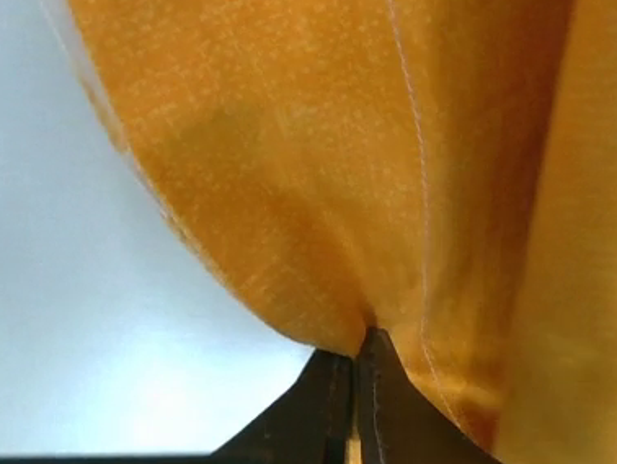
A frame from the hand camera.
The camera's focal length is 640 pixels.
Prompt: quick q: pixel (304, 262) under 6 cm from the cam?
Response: No.

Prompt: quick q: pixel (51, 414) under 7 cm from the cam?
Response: No.

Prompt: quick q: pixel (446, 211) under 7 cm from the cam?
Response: No.

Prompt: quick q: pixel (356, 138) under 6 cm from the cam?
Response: No.

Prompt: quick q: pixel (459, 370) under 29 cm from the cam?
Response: Yes.

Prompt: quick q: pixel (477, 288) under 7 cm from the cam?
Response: No.

